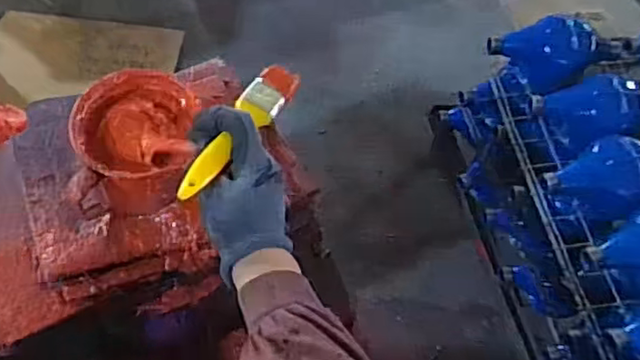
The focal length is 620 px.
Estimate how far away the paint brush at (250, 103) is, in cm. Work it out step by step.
Edges: (283, 67), (183, 201)
Physical size parallel to the image plane ≈ 14.7 cm
Apparent size = √((283 − 183)² + (201 − 67)²) = 167 px
Depth = focal length × physical size / apparent size = 620 × 14.7 / 167 = 54.6 cm
